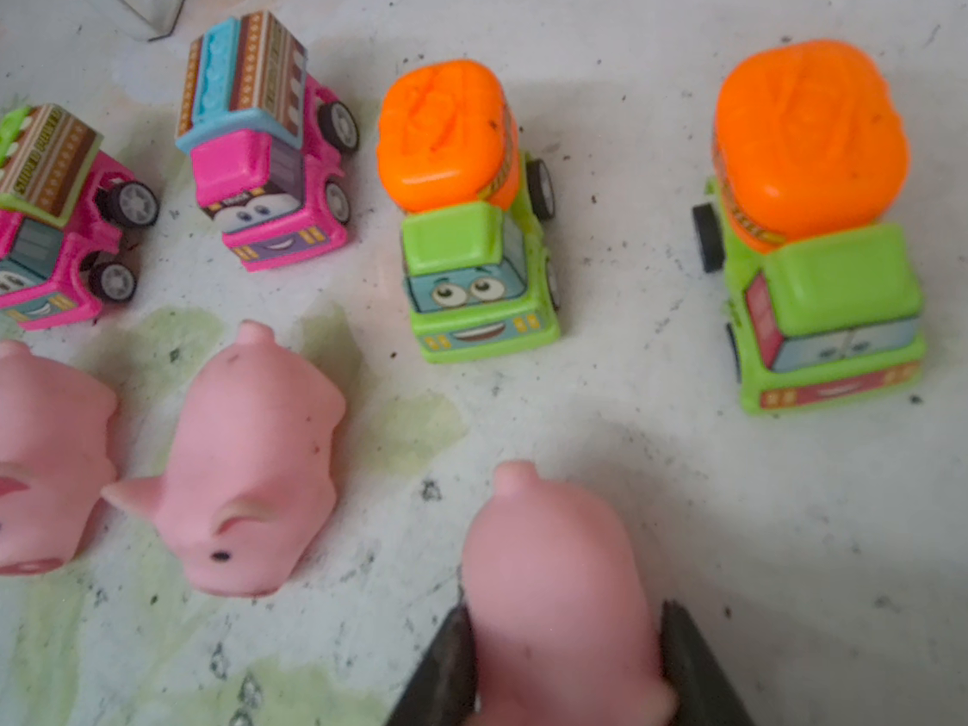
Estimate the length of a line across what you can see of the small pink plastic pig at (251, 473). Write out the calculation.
True size ≈ 3.4 cm
Opposite edges: (180, 415), (319, 529)
Size in the image = √((319 − 180)² + (529 − 415)²) = 180 px
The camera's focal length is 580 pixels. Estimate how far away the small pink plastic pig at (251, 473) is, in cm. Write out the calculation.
Depth = focal length × true size / size in the image = 580 × 3.4 / 180 = 11.0 cm
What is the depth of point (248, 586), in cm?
11.1
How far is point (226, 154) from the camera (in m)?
0.130
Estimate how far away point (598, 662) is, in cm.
8.0
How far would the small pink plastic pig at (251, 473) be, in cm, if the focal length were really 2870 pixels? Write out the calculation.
Depth = focal length × true size / size in the image = 2870 × 3.4 / 180 = 54.2 cm
